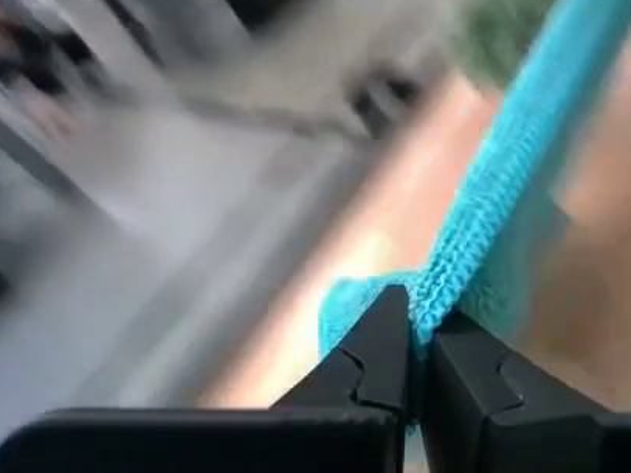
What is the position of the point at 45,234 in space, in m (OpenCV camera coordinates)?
(-1.364, -0.010, 2.716)

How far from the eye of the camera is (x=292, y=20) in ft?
10.04

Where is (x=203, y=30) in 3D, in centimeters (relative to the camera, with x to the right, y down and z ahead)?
(-74.5, -139.7, 346.1)

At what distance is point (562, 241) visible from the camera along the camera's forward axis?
376 millimetres

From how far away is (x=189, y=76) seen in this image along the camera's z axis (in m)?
3.22

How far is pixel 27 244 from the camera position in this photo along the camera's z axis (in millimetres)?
2746

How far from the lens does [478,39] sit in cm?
41.2

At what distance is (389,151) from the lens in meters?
0.55

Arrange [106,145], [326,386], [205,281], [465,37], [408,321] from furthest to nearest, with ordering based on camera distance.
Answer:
[106,145] → [205,281] → [465,37] → [408,321] → [326,386]

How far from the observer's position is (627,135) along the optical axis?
0.41 m

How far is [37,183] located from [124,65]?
1241 mm

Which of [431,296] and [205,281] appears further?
[205,281]

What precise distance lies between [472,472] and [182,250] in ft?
6.84

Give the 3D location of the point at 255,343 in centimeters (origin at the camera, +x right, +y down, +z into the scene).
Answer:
(-5.3, 9.6, 46.3)

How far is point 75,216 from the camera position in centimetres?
271.0

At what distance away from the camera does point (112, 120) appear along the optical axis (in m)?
3.35

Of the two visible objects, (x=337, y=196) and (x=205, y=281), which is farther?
(x=205, y=281)

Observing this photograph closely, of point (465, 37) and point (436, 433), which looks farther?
point (465, 37)

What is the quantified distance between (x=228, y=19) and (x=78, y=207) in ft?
5.27

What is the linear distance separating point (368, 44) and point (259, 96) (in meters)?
0.62

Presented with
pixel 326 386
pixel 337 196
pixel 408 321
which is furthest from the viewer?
pixel 337 196

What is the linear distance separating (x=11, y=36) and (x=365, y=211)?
379.2 centimetres

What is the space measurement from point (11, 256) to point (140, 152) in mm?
821
